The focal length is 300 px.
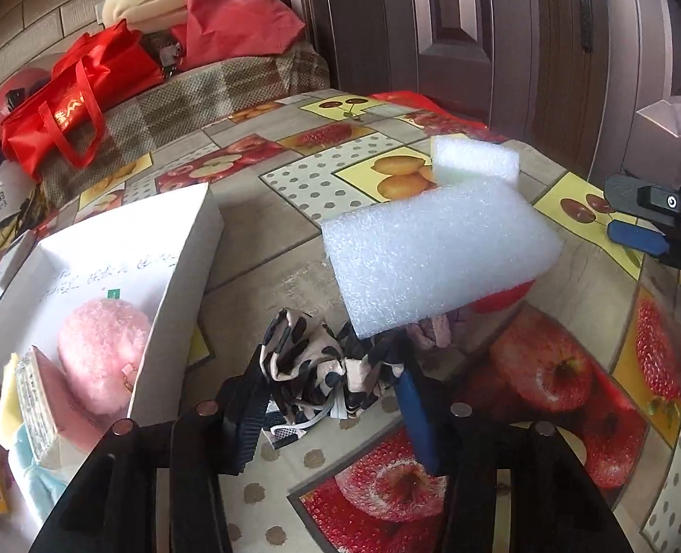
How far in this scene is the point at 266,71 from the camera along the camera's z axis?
1.731 ft

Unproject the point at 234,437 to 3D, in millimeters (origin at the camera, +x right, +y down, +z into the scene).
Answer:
(-29, 44, 69)

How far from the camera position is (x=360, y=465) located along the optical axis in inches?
4.07

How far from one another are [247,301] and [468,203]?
0.134 m

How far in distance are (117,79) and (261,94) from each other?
334 mm

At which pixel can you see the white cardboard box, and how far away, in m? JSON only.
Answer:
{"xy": [178, 315], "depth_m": 0.137}

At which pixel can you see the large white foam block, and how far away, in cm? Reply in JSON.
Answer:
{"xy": [432, 252], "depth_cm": 9.1}

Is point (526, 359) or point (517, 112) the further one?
point (517, 112)

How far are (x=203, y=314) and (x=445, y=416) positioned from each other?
15.0 cm

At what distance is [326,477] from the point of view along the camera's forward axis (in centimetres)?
10.1

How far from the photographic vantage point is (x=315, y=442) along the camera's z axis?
0.368ft

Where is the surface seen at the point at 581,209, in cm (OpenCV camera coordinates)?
(23.1, -6.6, 20.9)

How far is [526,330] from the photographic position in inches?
5.42

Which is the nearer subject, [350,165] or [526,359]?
[526,359]

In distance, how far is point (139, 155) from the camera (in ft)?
1.677

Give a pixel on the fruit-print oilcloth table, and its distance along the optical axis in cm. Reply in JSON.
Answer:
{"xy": [432, 522], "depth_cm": 8.1}

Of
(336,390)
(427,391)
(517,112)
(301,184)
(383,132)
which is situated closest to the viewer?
(427,391)

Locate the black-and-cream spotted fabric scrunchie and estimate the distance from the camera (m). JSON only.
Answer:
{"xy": [322, 373], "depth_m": 0.104}

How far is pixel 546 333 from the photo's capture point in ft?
0.438

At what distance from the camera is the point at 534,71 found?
0.366 metres

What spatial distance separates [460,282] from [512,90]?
0.620 metres

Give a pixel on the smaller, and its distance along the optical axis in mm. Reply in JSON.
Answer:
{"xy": [476, 159], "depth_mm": 133}
